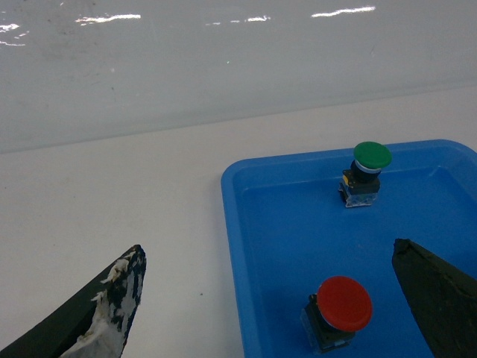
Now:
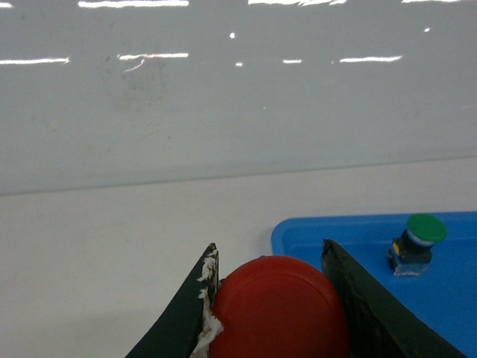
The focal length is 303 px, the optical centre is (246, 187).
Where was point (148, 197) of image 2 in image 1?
[97, 153]
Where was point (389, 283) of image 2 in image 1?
[340, 215]
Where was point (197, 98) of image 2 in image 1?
[137, 42]
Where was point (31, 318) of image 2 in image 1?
out of view
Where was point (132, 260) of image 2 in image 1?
[80, 216]
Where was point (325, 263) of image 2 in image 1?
on the gripper
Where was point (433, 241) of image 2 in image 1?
[379, 167]
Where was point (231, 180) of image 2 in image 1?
[184, 130]
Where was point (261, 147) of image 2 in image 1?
[214, 93]
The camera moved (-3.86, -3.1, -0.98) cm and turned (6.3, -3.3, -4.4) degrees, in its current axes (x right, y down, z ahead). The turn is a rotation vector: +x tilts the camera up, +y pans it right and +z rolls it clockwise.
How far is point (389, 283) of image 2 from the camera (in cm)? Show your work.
In image 1: (340, 215)
Lens distortion: small
Corrected for the turn = (340, 215) rotated by (-6.3, 3.3, 4.4) degrees = (358, 258)
Disparity in x = 358 - 389 = -31 px
Pixels from centre = 358 - 246 = 112 px
Depth = (focal length * move right - pixels from centre * move ahead) / disparity = (303 * (-3.86) - 112 * (-0.98)) / (-31) = (-1169.58 - (-109.76)) / (-31) = -1059.82 / (-31) = 34.2 cm
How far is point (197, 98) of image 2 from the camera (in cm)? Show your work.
In image 1: (137, 42)
Lens distortion: small
Corrected for the turn = (137, 42) rotated by (-6.3, 3.3, 4.4) degrees = (170, 76)
Disparity in x = 170 - 197 = -27 px
Pixels from centre = 170 - 246 = -76 px
Depth = (focal length * move right - pixels from centre * move ahead) / disparity = (303 * (-3.86) - (-76) * (-0.98)) / (-27) = (-1169.58 - 74.48) / (-27) = -1244.06 / (-27) = 46.1 cm
